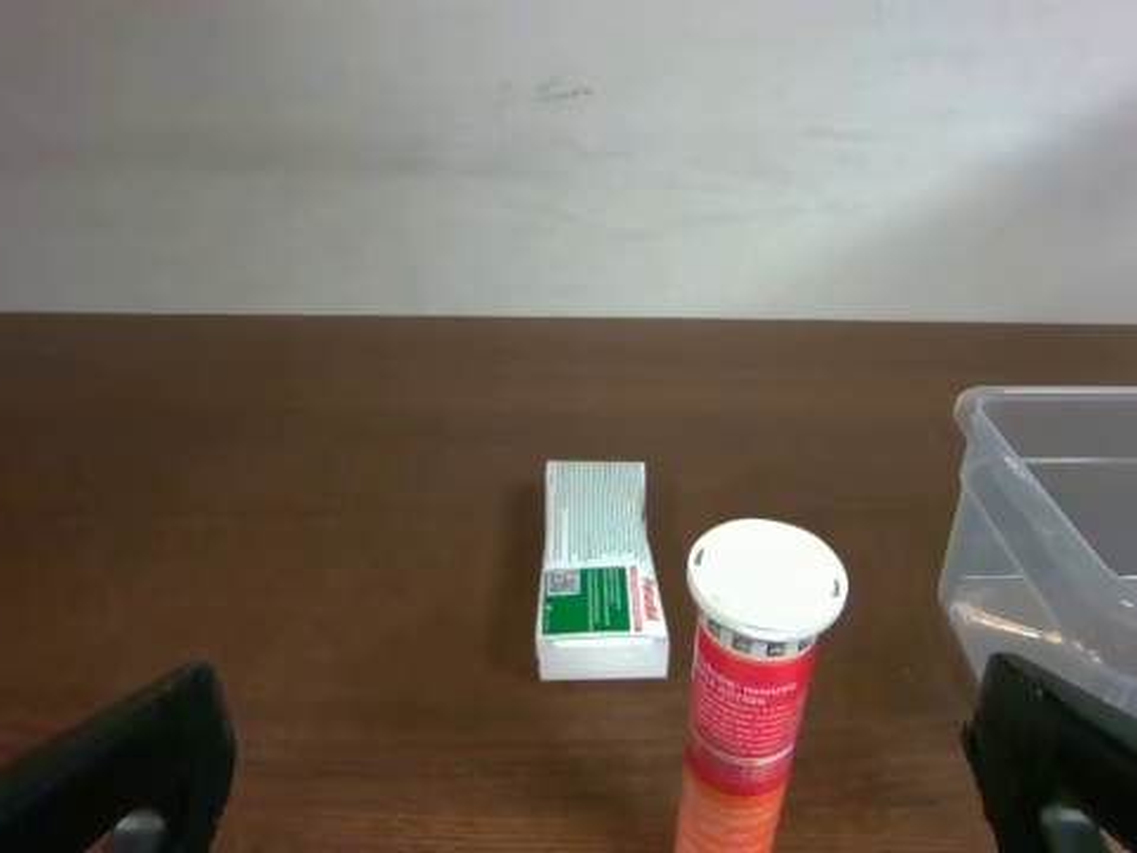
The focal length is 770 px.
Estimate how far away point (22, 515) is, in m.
0.396
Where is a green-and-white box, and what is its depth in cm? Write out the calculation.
Position in the image: (602, 631)
Opposite edges: (543, 571), (652, 571)
Size in pixels = 652 − 543 = 109 px
Real size ≈ 4.5 cm
Distance from the camera = focal length × real size / size in pixels = 770 × 4.5 / 109 = 31.8 cm
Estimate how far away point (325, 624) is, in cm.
33.4
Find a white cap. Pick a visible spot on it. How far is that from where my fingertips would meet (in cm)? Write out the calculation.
Where the fingertips would meet: pixel (600, 700), depth ≈ 9.5 cm
White cap: pixel (766, 569), depth ≈ 16.4 cm
Forward = object depth − fingertip depth = 16.4 − 9.5 = 6.9 cm
Right of the fingertips ≈ 3.5 cm
Down from the fingertips ≈ -0.4 cm
Distance = √(forward² + right² + down²) = √(6.9² + 3.5² + (-0.4)²) = 7.7 cm
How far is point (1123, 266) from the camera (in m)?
0.601
